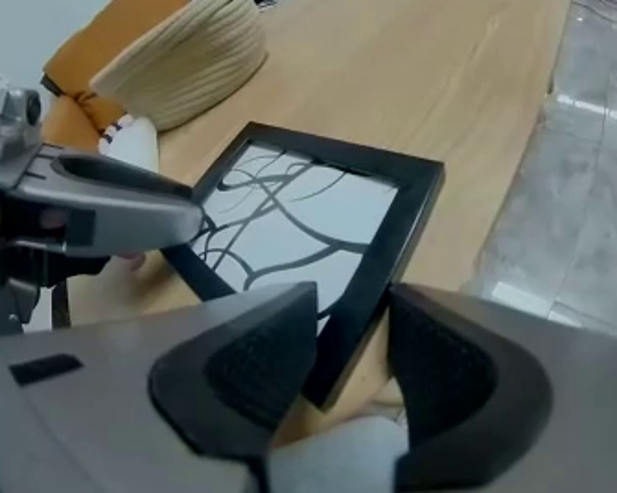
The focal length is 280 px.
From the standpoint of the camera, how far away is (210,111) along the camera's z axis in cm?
26.7

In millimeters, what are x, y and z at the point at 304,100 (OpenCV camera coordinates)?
(-6, -116, 201)

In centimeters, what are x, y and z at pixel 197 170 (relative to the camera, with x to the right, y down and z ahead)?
(-9.5, -6.0, 22.4)

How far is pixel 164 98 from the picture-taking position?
25.3 centimetres

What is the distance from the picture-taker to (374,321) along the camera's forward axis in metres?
0.125

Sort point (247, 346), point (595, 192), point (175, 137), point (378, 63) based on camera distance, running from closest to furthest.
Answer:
point (247, 346) → point (378, 63) → point (175, 137) → point (595, 192)

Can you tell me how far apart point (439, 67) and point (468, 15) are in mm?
87

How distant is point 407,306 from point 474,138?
0.094 metres

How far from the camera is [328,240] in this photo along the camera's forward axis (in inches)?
5.24

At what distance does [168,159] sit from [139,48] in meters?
0.110

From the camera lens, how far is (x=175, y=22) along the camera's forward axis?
0.183m

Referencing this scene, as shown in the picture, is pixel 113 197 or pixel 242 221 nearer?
pixel 113 197

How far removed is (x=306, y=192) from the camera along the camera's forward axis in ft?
0.493

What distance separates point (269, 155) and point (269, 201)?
0.121 ft

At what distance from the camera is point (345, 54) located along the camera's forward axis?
207 mm

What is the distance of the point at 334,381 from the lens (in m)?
0.124

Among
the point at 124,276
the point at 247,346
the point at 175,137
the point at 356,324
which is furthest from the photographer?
the point at 175,137

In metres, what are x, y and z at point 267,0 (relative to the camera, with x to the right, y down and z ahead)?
(-0.168, -0.782, 0.671)

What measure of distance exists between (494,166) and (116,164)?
0.790 feet

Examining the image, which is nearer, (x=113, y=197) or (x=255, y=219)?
(x=113, y=197)

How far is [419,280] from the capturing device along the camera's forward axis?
0.115 metres

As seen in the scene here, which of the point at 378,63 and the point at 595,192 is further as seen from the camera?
the point at 595,192

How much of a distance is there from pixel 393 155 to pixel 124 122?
79.6cm
